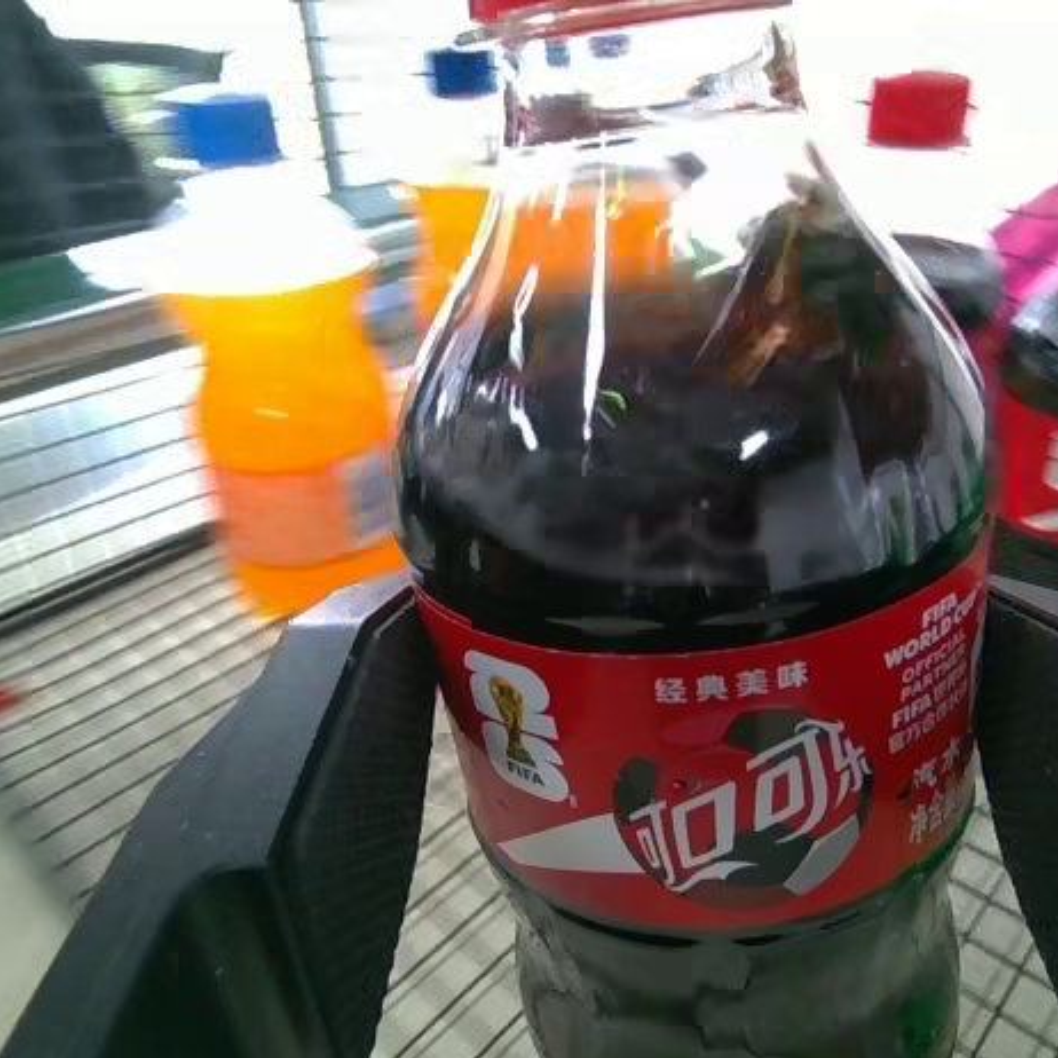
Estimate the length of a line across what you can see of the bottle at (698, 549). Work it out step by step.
True size ≈ 5.0 cm
Opposite edges: (406, 549), (985, 549)
Size in pixels = 985 − 406 = 579 px
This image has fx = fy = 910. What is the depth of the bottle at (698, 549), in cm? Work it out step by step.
Distance = focal length × true size / size in pixels = 910 × 5.0 / 579 = 7.9 cm
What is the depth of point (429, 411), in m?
0.081
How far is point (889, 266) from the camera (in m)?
0.078
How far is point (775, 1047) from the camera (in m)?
0.092
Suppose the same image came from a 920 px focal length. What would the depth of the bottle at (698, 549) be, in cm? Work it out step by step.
Distance = focal length × true size / size in pixels = 920 × 5.0 / 579 = 7.9 cm
